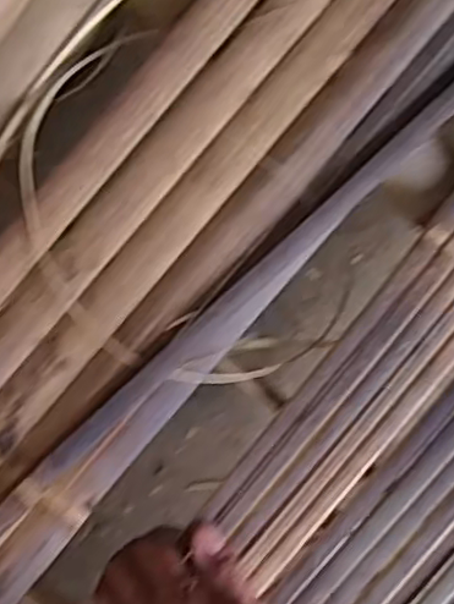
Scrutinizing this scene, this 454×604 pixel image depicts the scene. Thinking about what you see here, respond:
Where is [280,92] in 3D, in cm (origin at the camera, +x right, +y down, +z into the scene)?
(3.1, -12.3, 46.4)

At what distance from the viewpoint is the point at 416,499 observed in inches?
19.73

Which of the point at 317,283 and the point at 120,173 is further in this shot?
the point at 317,283

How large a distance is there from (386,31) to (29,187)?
229mm

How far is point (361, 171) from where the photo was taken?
0.464m

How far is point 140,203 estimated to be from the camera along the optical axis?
0.461 metres

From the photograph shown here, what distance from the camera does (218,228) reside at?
46.4 cm

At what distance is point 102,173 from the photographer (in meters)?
0.461

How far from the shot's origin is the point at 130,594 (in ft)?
1.636

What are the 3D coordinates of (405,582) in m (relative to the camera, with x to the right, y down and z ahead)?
(0.118, 0.187, 0.510)

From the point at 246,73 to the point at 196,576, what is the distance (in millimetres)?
313

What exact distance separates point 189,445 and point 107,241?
0.435 meters

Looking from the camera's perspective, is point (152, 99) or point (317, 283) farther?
point (317, 283)

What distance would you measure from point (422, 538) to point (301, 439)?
4.11 inches

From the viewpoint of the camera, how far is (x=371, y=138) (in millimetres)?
464

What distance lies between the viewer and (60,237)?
454 mm

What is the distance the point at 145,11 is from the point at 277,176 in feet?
0.422

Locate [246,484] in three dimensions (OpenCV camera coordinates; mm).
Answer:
(13, 119, 499)

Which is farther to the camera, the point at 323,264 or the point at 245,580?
the point at 323,264

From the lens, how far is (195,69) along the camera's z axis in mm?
460

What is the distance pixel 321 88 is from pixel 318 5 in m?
0.047
